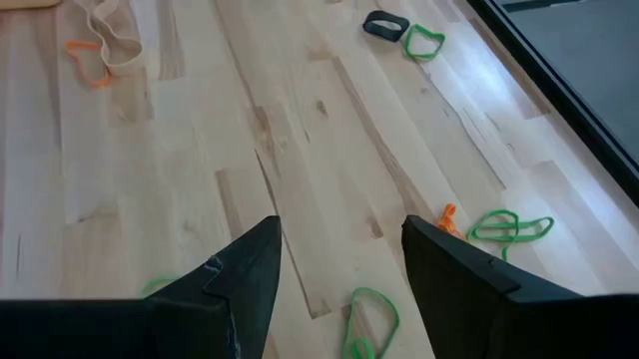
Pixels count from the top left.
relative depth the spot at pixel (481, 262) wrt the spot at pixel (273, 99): -0.285m
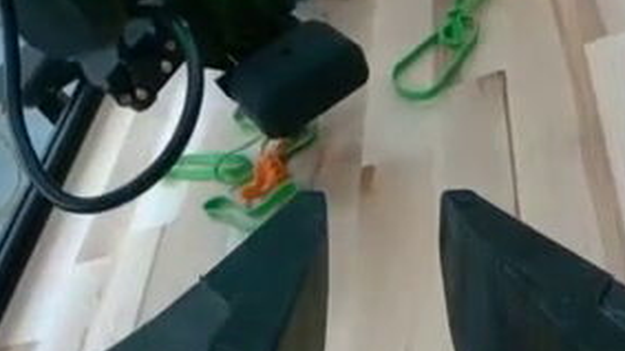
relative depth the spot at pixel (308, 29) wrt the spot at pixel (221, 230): -0.086m
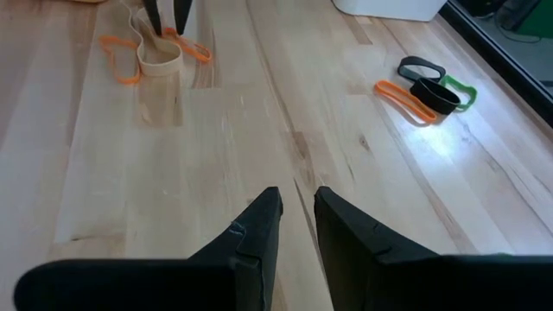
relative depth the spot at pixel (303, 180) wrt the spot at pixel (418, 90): -0.091m
